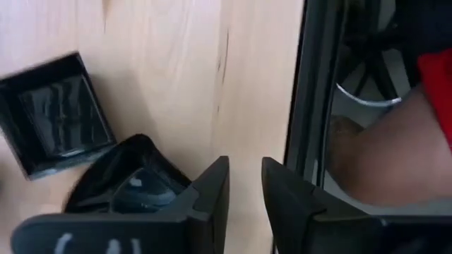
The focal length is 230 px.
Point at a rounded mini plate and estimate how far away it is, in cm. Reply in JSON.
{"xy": [121, 187], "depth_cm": 13.8}
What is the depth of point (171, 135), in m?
0.16
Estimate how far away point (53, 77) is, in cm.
14.1
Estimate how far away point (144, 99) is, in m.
0.15
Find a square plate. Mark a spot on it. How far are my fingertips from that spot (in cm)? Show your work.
Where the fingertips would meet: pixel (248, 168), depth ≈ 11.0 cm
Square plate: pixel (60, 112), depth ≈ 14.7 cm
Ahead = object depth - fingertip depth = 14.7 - 11.0 = 3.7 cm
Right of the fingertips ≈ -11.9 cm
Down from the fingertips ≈ -3.0 cm
Straight-line distance = √(ahead² + right² + down²) = √(3.7² + (-11.9)² + (-3.0)²) = 12.8 cm
